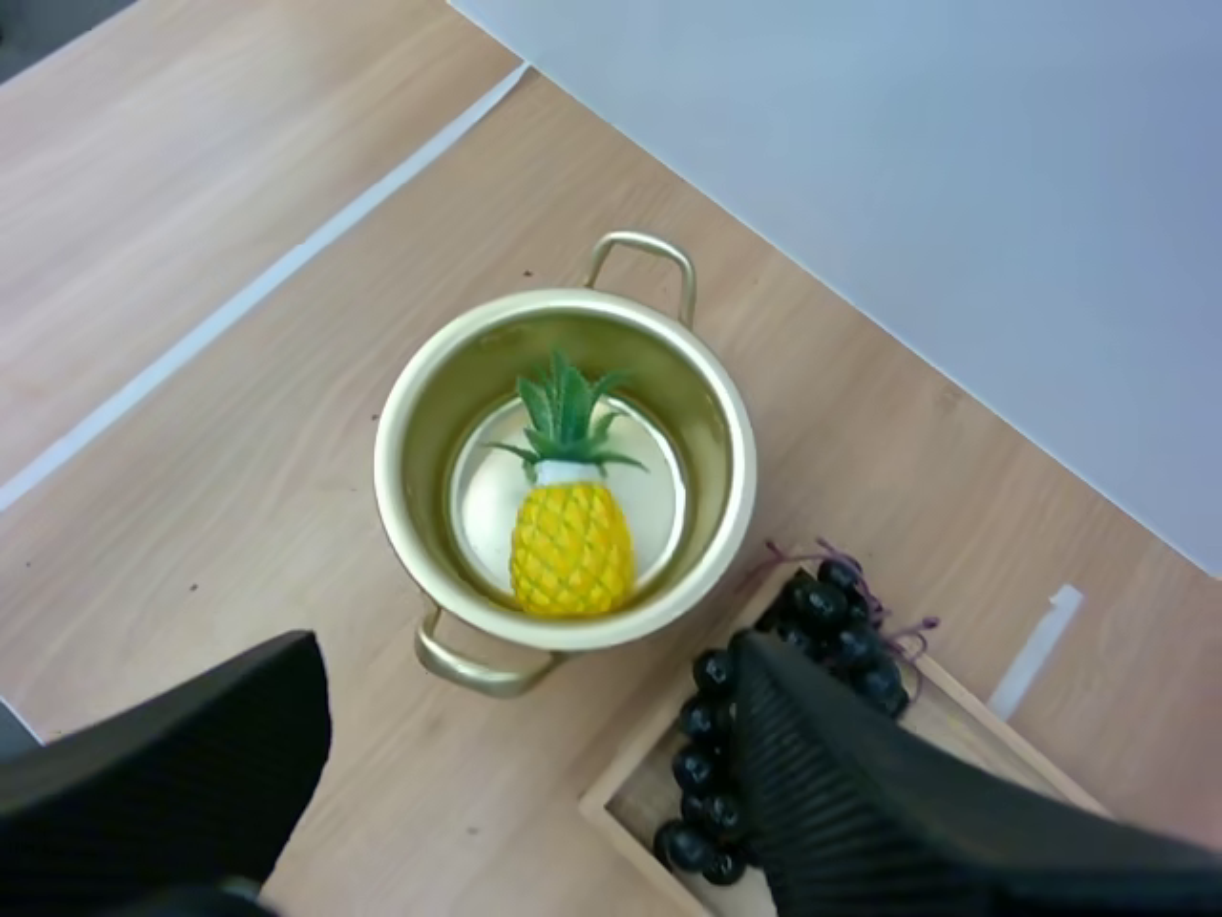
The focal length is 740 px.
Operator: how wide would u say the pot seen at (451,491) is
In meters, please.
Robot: Just about 0.164 meters.
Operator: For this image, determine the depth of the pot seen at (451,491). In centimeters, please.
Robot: Approximately 36.9 centimeters.
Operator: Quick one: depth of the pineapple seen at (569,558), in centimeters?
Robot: 32.2 centimeters, roughly.
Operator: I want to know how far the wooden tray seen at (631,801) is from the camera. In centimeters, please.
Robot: 33.7 centimeters from the camera.
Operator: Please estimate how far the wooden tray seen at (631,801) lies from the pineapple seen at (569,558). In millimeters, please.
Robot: Straight line: 117 millimeters.
